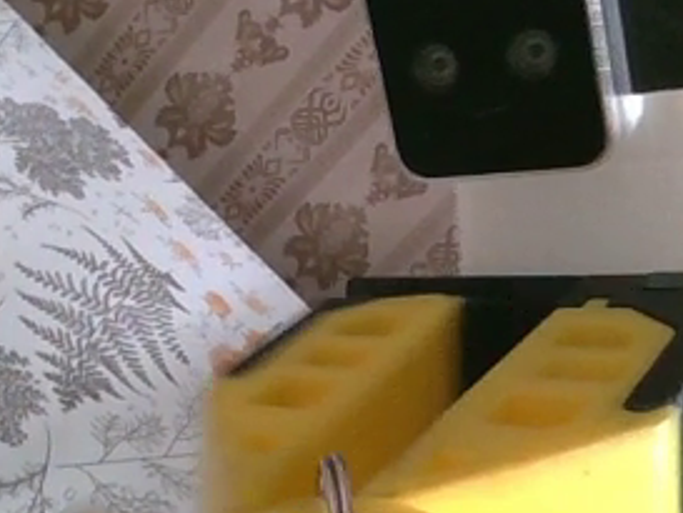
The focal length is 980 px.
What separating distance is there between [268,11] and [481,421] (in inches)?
24.79

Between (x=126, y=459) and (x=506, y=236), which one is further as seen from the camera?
(x=126, y=459)

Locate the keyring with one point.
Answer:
[333,496]

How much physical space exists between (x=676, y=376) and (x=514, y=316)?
0.04 m

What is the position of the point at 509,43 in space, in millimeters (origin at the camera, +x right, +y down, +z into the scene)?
(29, -37, 168)

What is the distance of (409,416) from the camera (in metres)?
0.14

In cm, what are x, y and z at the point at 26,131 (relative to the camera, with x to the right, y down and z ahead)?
(-18.9, -7.5, 57.7)

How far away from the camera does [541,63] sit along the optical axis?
167 mm

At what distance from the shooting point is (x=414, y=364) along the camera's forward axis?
0.14 m

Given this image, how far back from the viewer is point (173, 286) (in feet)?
1.87

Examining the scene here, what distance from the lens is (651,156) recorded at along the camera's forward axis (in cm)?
17.0

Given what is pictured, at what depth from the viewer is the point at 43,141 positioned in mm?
584

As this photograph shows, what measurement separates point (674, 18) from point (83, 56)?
2.161 ft

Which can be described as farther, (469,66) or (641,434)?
(469,66)

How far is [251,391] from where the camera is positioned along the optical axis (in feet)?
0.43

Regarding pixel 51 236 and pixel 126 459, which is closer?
pixel 126 459

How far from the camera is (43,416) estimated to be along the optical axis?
0.42m

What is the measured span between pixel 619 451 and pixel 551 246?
0.08 meters
